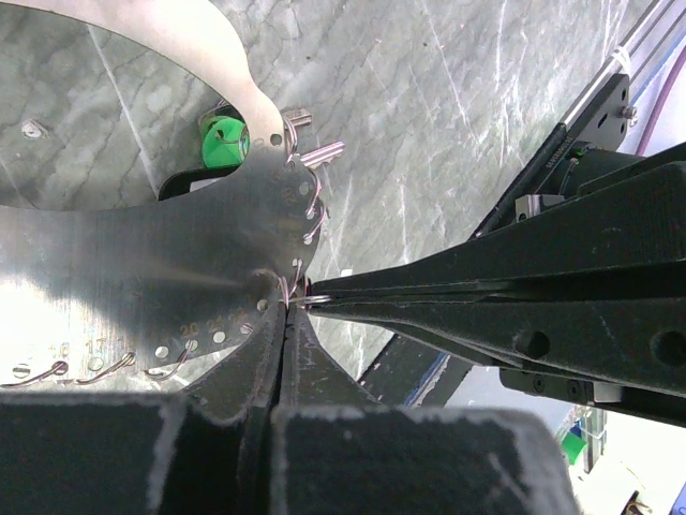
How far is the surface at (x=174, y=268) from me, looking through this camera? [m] ~0.147m
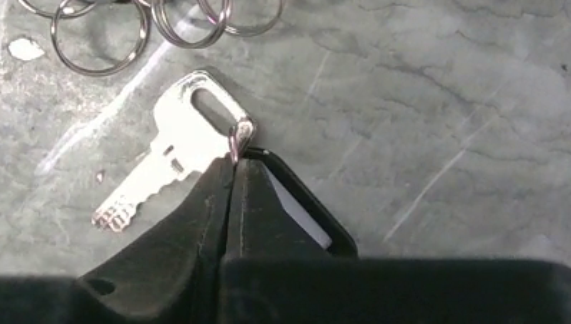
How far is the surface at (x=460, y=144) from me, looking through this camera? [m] ~0.162m
